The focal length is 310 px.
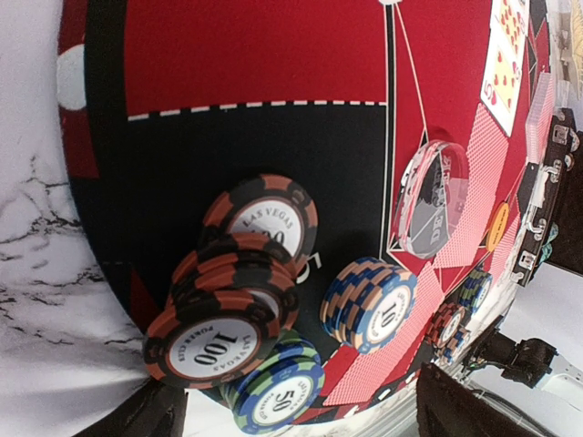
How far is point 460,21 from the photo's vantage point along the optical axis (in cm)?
11.9

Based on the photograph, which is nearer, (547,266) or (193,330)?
(193,330)

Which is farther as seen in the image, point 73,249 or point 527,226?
point 527,226

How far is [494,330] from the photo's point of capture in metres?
0.500

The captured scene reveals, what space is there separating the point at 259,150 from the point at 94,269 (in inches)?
2.14

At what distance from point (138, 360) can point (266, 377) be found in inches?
1.66

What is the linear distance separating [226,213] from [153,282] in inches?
1.09

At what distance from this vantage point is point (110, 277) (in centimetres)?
6.8

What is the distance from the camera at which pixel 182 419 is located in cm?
8.7

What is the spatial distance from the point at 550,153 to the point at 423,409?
1.545 ft

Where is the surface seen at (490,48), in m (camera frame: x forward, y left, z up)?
(0.146, -0.122, 0.111)

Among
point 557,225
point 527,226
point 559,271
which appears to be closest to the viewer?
point 527,226

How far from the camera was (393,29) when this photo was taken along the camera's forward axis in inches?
3.76

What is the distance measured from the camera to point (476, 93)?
148mm

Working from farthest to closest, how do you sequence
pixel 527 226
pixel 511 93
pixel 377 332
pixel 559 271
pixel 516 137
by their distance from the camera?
pixel 559 271 > pixel 527 226 > pixel 516 137 > pixel 511 93 > pixel 377 332

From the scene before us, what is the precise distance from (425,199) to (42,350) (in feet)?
0.510

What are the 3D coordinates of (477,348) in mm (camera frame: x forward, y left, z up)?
(453, -320, -219)

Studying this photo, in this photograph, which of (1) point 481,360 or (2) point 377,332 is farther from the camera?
(1) point 481,360

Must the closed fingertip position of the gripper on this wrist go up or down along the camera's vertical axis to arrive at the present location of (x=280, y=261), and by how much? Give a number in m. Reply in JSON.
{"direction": "up", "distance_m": 0.043}

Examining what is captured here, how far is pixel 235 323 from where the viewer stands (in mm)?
77

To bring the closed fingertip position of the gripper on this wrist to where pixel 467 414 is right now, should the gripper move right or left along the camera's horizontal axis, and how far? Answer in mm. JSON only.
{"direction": "right", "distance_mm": 41}

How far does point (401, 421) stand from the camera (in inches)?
12.83

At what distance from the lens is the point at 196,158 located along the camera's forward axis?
7.2 cm

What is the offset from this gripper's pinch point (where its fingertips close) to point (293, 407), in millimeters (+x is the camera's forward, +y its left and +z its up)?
(16, 2, -20)

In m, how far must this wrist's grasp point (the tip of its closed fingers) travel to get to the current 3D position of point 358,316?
0.033

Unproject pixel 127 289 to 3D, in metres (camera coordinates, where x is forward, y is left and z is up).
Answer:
(0.072, 0.045, -0.017)

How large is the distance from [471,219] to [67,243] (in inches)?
8.90
